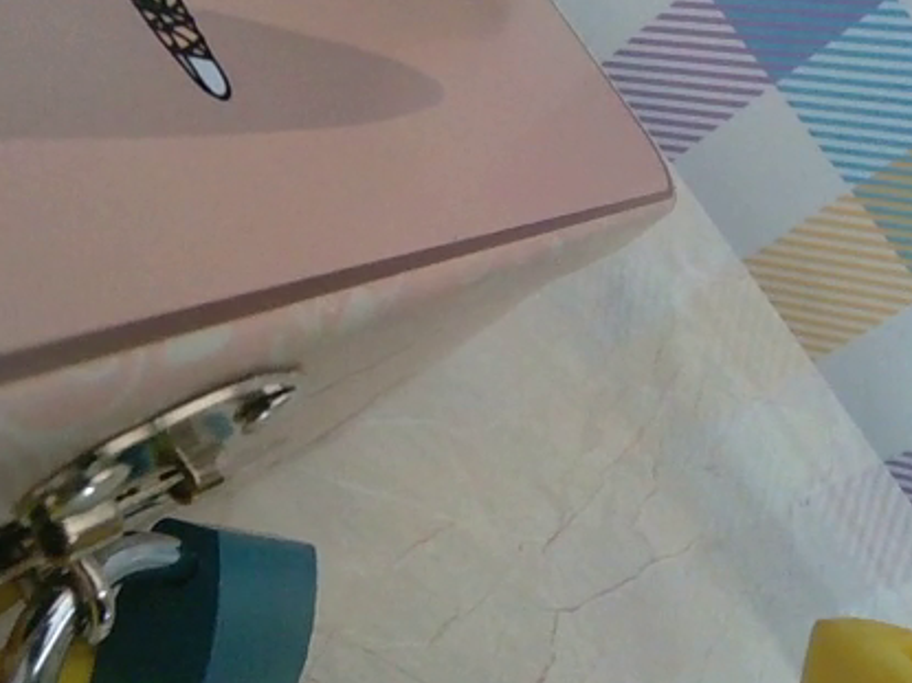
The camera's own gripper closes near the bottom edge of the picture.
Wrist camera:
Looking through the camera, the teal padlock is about 73 millimetres away.
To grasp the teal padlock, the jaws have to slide left.
